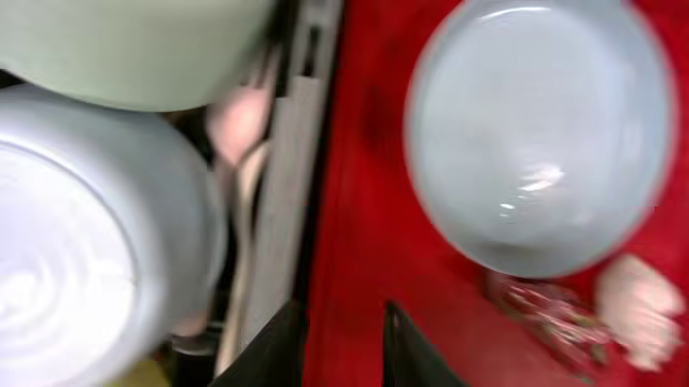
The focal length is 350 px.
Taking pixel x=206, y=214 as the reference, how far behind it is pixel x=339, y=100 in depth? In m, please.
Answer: About 0.058 metres.
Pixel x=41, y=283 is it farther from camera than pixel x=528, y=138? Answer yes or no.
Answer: No
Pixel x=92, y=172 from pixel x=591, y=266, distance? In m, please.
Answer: 0.297 metres
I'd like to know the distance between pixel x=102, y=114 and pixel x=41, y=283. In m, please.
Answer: Around 0.057 metres.
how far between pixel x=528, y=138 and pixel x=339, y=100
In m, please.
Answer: Close to 0.129 metres.
